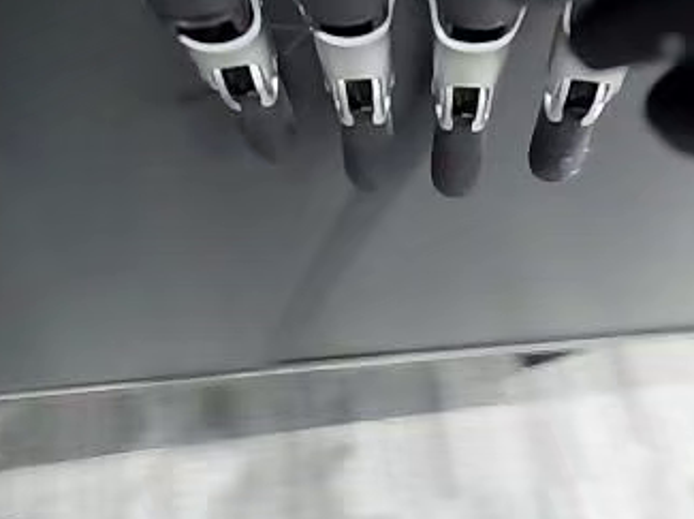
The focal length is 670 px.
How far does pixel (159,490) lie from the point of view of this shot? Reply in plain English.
The distance between the lens and pixel (159,490) is 615 mm.
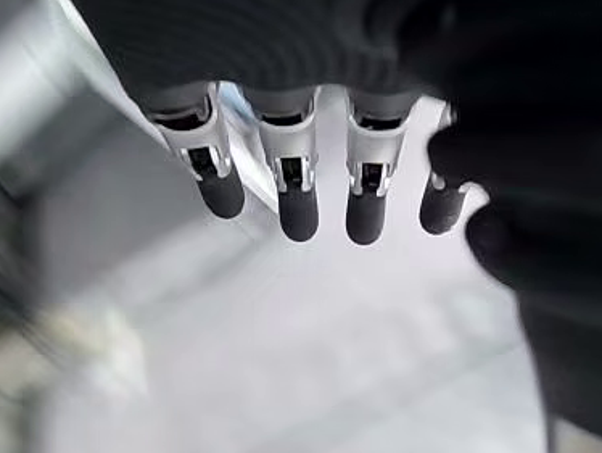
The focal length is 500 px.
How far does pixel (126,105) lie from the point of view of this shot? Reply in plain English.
The distance between the lens and pixel (126,105) is 717 mm.
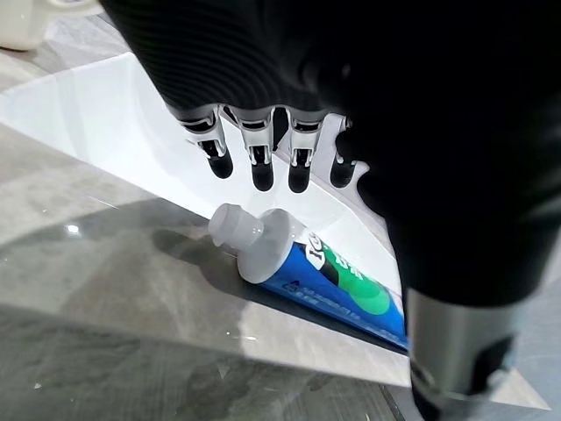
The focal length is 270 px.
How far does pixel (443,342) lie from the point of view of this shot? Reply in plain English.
The distance between the lens and pixel (443,342) is 77 mm.
